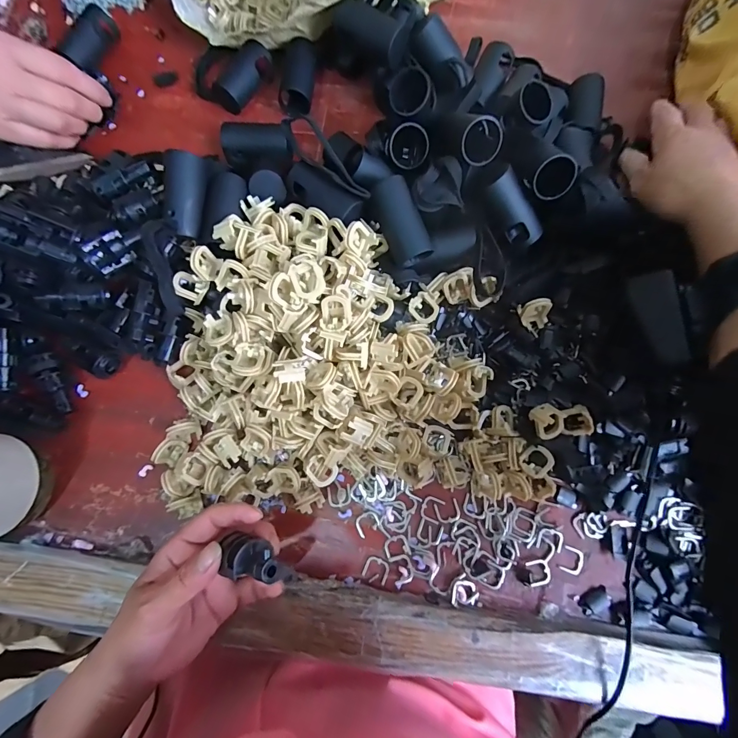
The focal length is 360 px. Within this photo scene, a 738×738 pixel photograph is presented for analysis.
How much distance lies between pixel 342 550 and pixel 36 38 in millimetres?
598

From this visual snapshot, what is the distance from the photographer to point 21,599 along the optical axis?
0.272 meters

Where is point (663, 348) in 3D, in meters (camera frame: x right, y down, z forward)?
(0.194, -0.014, 0.240)

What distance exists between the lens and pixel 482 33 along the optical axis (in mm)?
385

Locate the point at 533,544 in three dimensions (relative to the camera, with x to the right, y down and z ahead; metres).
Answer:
(0.129, 0.138, 0.286)

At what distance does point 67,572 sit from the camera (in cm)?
27.2

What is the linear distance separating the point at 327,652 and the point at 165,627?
0.112m

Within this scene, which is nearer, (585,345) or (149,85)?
(585,345)

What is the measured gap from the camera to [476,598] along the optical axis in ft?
0.914

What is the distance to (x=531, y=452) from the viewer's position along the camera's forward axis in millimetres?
285

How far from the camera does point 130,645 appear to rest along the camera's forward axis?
213mm

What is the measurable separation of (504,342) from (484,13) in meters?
0.369

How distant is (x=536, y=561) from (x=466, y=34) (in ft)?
1.681

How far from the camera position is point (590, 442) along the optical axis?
28.9 centimetres

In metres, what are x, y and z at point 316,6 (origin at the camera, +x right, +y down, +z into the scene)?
(-0.043, -0.298, 0.300)

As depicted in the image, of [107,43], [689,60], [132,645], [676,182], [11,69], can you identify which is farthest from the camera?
[107,43]

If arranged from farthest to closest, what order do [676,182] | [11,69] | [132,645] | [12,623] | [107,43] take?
[12,623], [107,43], [11,69], [676,182], [132,645]

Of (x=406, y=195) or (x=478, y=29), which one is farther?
(x=478, y=29)

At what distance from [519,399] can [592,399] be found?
0.183 feet

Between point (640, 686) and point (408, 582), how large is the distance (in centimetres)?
17.0

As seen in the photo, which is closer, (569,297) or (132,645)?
(132,645)

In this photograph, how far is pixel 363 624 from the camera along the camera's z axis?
265 mm

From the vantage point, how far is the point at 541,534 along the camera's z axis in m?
0.287
